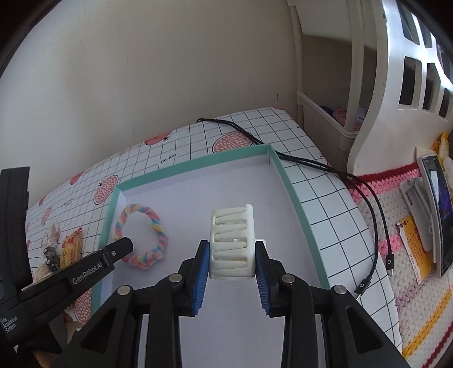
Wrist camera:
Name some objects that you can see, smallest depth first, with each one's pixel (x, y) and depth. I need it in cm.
1. white tray: [232, 327]; 12.1 cm
2. pastel fuzzy hair tie: [143, 261]; 16.1 cm

